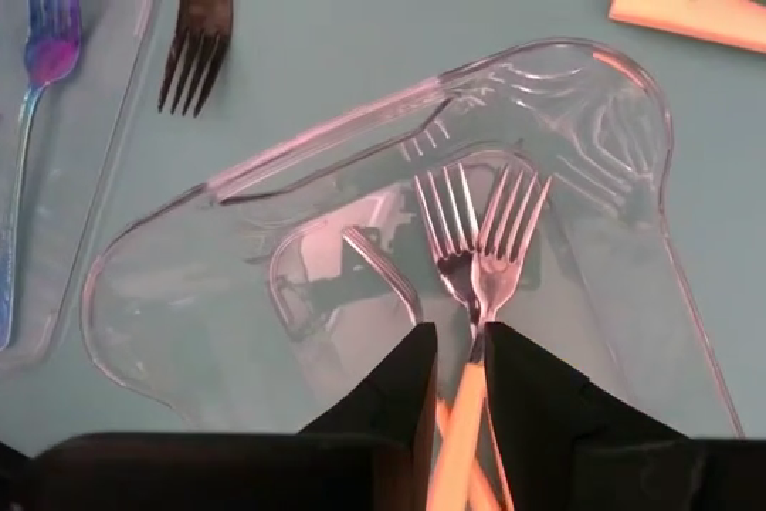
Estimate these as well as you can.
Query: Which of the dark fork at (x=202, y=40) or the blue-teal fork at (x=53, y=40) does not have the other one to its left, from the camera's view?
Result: The blue-teal fork
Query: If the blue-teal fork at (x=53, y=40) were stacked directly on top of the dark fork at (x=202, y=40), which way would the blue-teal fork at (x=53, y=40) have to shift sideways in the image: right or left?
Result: Right
